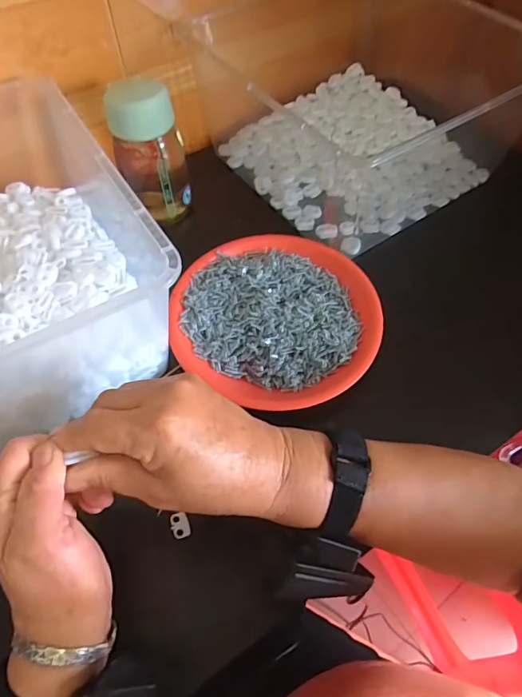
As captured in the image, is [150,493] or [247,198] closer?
[150,493]

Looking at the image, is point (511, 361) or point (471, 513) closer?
point (471, 513)

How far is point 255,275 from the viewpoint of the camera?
442 mm

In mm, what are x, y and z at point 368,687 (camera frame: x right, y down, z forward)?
(85, 268, 355)

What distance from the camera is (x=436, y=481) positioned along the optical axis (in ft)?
0.93

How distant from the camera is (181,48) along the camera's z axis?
0.50 metres

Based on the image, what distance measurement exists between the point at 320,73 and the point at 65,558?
656 mm

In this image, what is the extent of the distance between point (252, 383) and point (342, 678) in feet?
0.83

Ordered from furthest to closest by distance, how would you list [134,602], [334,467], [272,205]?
[272,205] > [134,602] > [334,467]

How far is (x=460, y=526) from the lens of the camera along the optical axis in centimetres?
28.0

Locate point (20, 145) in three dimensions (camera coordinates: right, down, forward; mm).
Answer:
(-251, -211, 467)

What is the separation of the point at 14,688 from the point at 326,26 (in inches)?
28.56

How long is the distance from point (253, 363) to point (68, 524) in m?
0.21

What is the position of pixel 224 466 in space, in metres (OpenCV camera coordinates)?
(-0.020, 0.065, 0.246)

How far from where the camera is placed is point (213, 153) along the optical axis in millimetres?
581

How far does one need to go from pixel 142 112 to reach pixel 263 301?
212mm

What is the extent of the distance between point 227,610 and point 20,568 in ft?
0.66

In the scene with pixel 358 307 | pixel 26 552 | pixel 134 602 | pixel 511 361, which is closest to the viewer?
pixel 26 552

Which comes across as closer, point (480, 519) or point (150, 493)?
point (150, 493)

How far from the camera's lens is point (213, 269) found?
446 mm

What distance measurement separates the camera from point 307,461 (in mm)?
274

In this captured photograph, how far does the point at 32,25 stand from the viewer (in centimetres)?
40.5

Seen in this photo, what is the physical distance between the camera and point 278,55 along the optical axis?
581 mm
